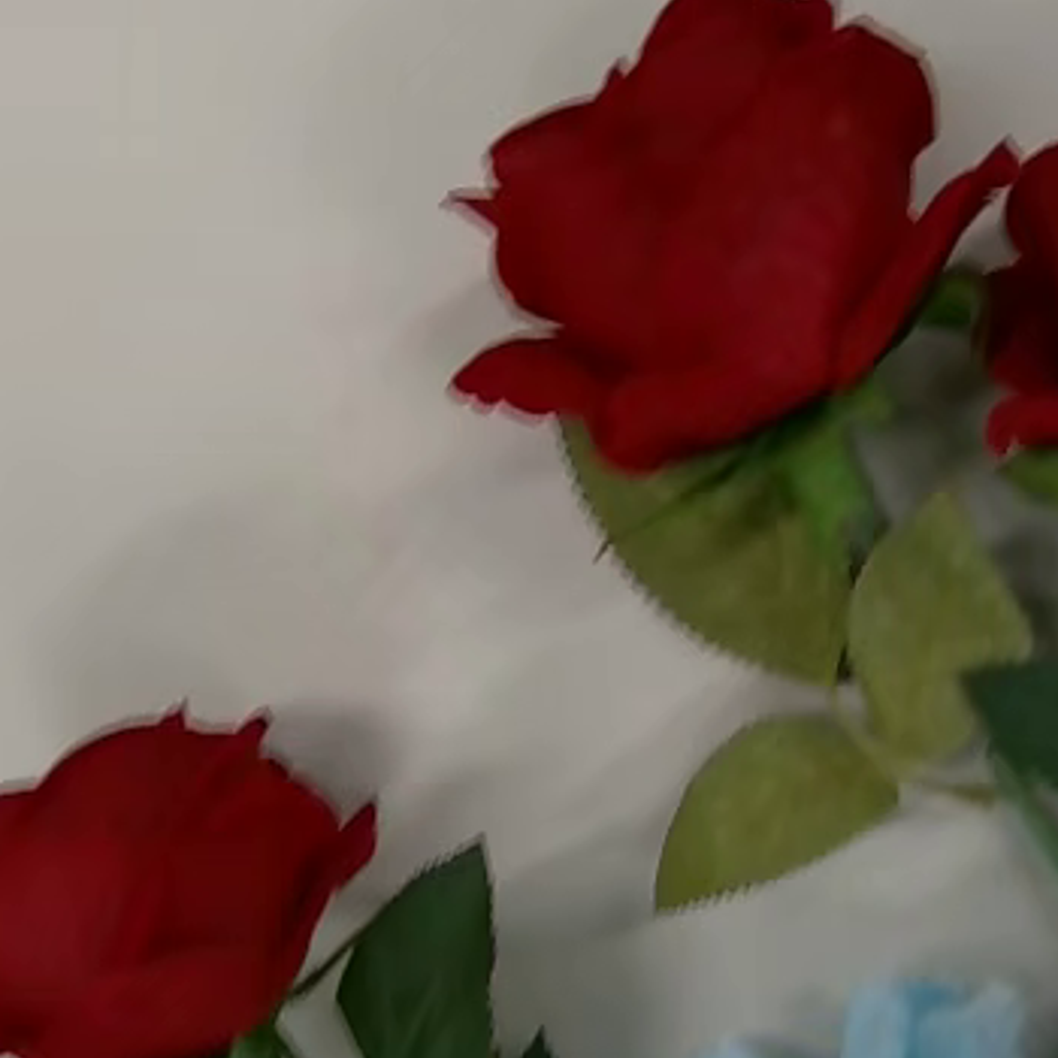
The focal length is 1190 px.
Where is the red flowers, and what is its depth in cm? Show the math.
Pixel: (708, 222)
Opposite edges: (522, 410), (897, 46)
Span in the image = √((897 - 522)² + (410 - 46)²) = 523 px
Real span ≈ 7.4 cm
Distance from the camera = focal length · real span / span in the image = 1190 · 7.4 / 523 = 16.8 cm
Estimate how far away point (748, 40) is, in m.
0.167
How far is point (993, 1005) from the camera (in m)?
0.227
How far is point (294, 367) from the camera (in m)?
0.237
